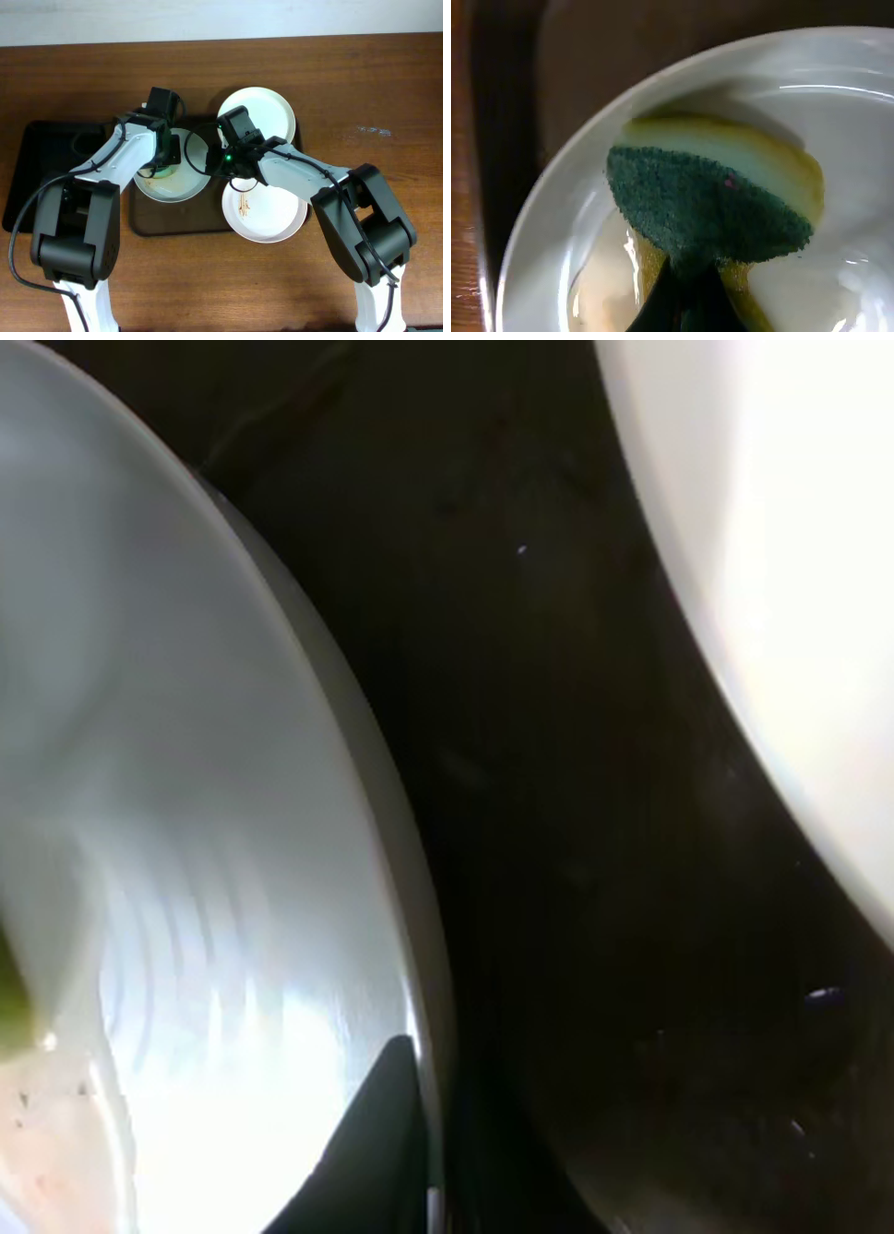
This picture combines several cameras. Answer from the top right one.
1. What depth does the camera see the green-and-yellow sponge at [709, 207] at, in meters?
0.08 m
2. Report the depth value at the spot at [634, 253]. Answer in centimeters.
10 cm
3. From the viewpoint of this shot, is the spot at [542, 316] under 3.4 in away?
no
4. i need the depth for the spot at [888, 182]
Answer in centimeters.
9 cm
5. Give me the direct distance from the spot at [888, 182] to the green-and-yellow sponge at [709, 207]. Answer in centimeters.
6 cm
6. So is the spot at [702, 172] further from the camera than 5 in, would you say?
no
